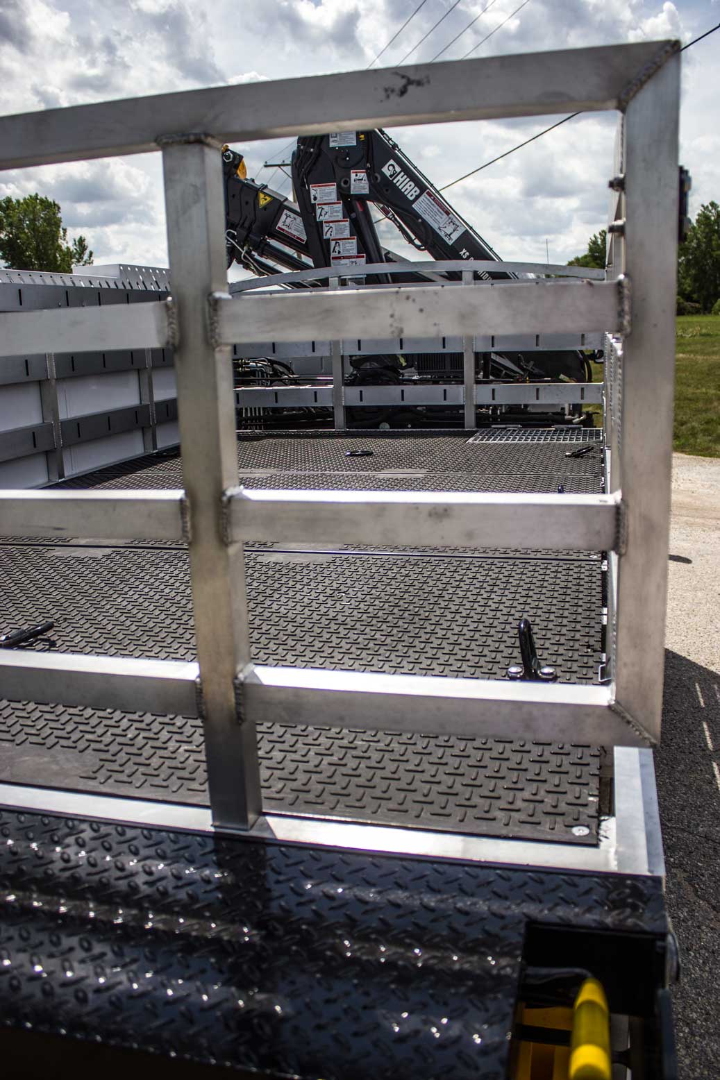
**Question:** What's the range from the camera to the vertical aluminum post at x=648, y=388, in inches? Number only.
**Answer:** 54.0

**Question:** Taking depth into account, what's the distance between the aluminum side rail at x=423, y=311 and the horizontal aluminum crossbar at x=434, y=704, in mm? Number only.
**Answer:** 415

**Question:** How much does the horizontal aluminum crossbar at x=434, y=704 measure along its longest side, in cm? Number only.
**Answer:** 43.0

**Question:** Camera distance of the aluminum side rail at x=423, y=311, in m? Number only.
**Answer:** 1.404

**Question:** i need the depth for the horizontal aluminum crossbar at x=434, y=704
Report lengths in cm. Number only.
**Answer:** 149.6

